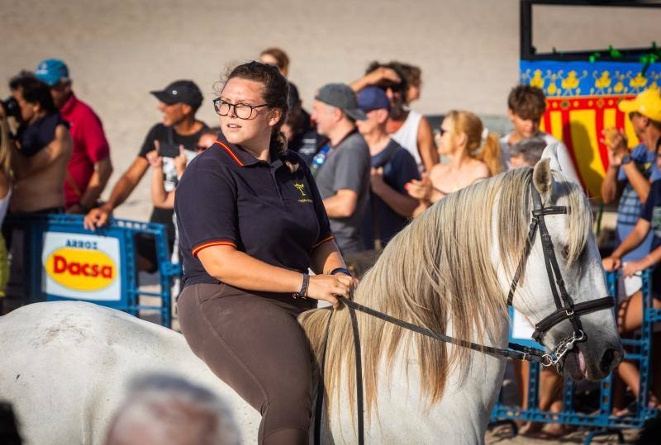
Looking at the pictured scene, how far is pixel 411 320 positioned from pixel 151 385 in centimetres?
292

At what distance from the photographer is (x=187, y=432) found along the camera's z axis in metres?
3.09

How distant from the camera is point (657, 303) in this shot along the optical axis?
11.4m

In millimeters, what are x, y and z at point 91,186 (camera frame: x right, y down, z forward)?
(-2123, -323, 15070)

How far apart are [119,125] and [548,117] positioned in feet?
69.5

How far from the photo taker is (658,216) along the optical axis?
1144 cm

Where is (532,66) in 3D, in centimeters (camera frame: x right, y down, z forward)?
(173, -133, 1450)

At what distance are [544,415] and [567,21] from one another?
53.2 m

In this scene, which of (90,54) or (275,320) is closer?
(275,320)

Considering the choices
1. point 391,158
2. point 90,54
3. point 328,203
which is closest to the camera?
point 328,203

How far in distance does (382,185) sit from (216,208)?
7.49 metres

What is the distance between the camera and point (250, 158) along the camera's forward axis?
651 cm

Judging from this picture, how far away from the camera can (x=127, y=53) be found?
48.5 meters

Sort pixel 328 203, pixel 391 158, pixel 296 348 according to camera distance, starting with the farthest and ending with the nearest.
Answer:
pixel 391 158
pixel 328 203
pixel 296 348

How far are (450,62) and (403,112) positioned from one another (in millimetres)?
35012

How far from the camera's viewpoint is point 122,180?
1371 centimetres

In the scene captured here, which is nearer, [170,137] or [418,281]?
[418,281]

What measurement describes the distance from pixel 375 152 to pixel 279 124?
701 centimetres

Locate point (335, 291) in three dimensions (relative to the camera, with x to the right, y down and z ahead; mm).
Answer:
(19, 249, 6156)

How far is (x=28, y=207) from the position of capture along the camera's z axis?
519 inches

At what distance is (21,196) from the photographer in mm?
13211

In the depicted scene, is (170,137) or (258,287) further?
(170,137)

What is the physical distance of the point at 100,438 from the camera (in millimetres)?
6160
